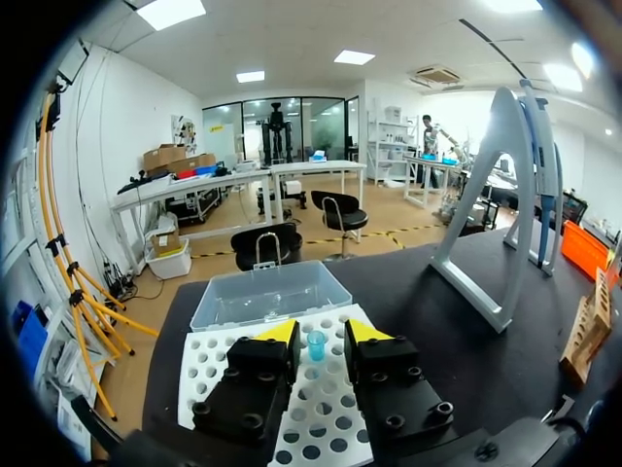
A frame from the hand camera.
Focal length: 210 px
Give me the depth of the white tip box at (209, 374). 0.09 metres
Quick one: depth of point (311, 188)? 4.05 metres
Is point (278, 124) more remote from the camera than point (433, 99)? no
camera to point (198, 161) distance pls 2.21 metres
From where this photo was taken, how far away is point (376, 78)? 3.46 metres
